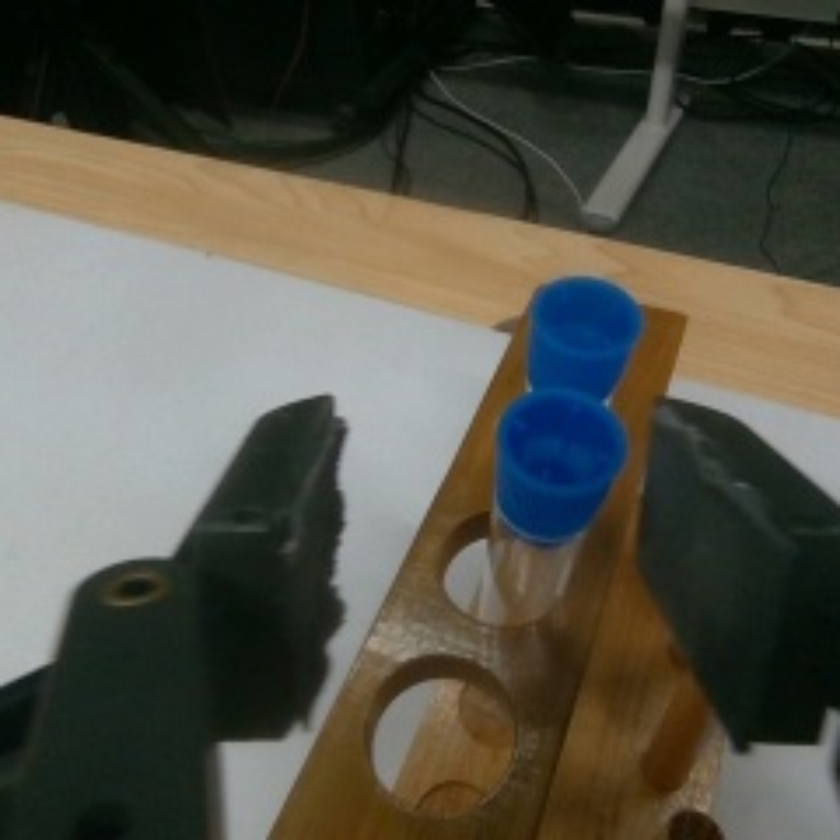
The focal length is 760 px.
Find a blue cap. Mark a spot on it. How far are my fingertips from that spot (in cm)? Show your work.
Where the fingertips would meet: at (475, 463), depth ≈ 11.2 cm
Blue cap: at (561, 439), depth ≈ 10.1 cm
Ahead = object depth − fingertip depth = 10.1 − 11.2 = -1.1 cm
Right of the fingertips ≈ 1.1 cm
Down from the fingertips ≈ -0.4 cm
Total distance = √(ahead² + right² + down²) = √((-1.1)² + 1.1² + (-0.4)²) = 1.6 cm
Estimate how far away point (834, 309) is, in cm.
31.8
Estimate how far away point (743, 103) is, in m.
1.625
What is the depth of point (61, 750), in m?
0.052
